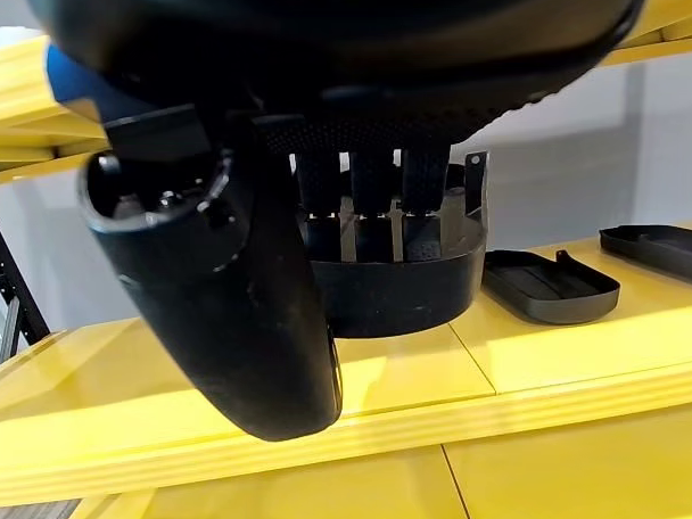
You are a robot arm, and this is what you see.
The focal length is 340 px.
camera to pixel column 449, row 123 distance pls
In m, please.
0.065 m
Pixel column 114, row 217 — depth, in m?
0.056 m
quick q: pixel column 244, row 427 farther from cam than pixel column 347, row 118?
yes
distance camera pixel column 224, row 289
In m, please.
0.063 m
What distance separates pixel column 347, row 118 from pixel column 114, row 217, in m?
0.042 m
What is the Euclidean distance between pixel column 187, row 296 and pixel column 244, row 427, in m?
0.045 m
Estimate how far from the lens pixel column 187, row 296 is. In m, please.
0.062 m
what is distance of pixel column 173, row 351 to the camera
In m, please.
0.072 m
